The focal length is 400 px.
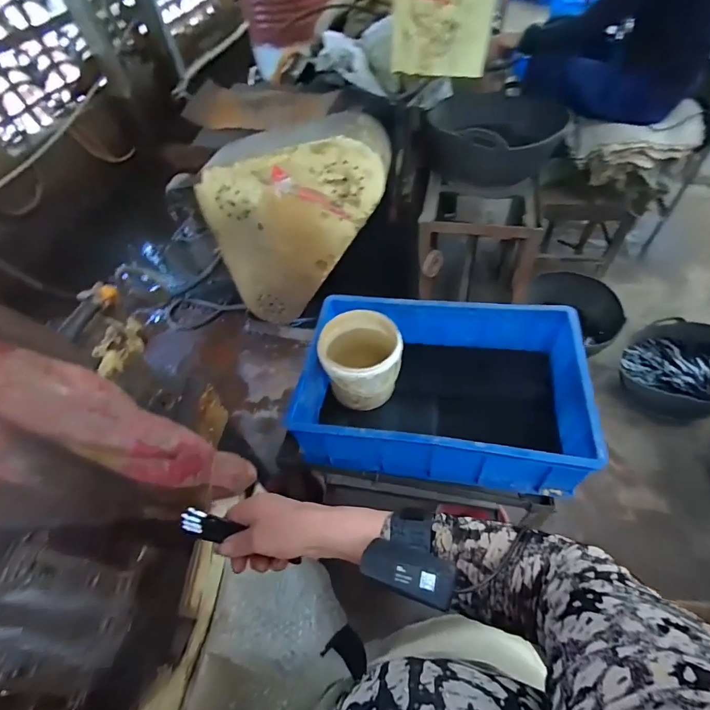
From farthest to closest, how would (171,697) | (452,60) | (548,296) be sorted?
1. (548,296)
2. (452,60)
3. (171,697)

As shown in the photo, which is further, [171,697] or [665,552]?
[665,552]

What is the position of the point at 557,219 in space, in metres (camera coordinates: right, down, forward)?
(1.093, -0.727, 2.138)

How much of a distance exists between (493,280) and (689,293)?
3.185 feet

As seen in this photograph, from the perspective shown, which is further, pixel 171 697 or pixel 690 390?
pixel 690 390

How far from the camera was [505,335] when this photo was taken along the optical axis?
871 mm

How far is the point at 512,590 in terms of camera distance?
29.9cm

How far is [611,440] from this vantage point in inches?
56.76

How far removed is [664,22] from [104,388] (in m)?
1.749

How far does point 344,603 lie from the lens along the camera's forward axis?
108.7 cm

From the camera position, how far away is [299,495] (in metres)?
1.197

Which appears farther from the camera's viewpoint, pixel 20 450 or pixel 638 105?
pixel 638 105

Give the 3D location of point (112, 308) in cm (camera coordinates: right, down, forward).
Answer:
(-46.0, -8.9, 77.2)

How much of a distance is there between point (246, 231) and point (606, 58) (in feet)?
4.206

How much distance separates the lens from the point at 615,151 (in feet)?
4.399

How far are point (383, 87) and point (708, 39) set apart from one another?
101.6cm

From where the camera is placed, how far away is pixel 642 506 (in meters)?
1.216

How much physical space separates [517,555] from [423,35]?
3.307 ft

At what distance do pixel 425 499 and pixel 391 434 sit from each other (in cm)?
62.1

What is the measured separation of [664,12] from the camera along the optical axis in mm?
1157

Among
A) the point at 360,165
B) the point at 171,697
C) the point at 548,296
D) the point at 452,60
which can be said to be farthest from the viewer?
the point at 548,296

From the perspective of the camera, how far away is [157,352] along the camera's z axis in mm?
1950

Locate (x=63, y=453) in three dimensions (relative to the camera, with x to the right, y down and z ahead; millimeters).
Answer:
(-414, 141, 575)
